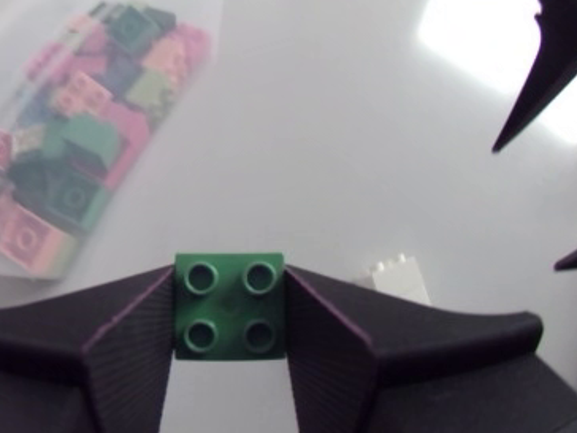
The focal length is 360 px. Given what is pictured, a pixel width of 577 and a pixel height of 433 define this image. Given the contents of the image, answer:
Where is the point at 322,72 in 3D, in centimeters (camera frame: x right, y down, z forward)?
(3.2, -12.2, 28.9)

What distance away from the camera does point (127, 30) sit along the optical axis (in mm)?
137

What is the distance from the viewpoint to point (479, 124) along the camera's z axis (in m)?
0.297

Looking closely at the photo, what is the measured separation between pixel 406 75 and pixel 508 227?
0.535 feet

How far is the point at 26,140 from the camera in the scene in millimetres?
110

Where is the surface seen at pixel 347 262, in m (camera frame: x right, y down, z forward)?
(0.041, 0.031, 0.241)

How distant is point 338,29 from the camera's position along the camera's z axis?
310 mm

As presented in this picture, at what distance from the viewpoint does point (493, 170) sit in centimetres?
28.2

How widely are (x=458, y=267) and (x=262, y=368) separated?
15.9 cm

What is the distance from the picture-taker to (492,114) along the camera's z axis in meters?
0.304

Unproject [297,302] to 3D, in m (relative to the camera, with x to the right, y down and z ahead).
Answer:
(0.003, 0.022, 0.092)

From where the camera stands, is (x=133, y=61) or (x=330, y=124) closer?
(x=133, y=61)

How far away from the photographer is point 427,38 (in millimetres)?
325

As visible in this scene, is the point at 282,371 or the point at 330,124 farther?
the point at 330,124

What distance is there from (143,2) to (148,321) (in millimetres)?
141

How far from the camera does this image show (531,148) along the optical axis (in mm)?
300

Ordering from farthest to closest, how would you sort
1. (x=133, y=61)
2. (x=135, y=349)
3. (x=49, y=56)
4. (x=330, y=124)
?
(x=330, y=124)
(x=133, y=61)
(x=49, y=56)
(x=135, y=349)

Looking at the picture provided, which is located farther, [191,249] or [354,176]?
[354,176]

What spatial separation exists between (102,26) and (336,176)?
18.6cm

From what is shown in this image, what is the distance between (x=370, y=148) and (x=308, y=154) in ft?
0.165

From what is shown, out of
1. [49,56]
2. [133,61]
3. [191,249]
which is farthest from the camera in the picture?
[191,249]

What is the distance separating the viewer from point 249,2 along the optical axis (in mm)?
310

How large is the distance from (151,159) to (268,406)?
0.190 metres
